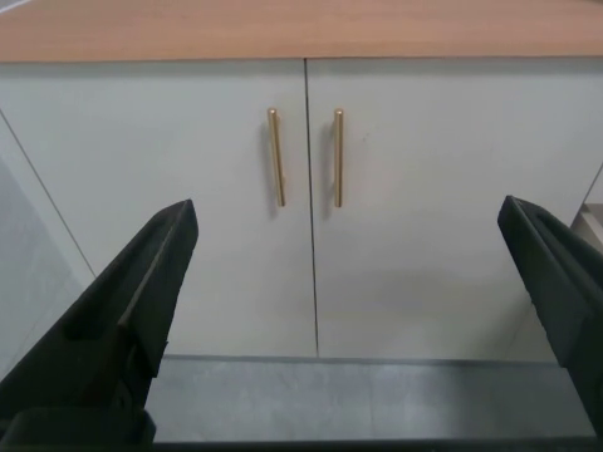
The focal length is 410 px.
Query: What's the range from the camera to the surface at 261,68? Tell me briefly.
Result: Approximately 0.484m.
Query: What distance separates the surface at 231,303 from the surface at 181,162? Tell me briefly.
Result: That's roughly 0.309m.
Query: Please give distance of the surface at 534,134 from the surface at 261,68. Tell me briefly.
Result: roughly 0.353m
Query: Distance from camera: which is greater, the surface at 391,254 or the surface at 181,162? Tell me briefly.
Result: It would be the surface at 391,254.
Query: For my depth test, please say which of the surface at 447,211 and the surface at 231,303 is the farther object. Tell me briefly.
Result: The surface at 231,303 is deeper.
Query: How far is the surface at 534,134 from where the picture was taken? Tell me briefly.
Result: The depth is 0.513m.
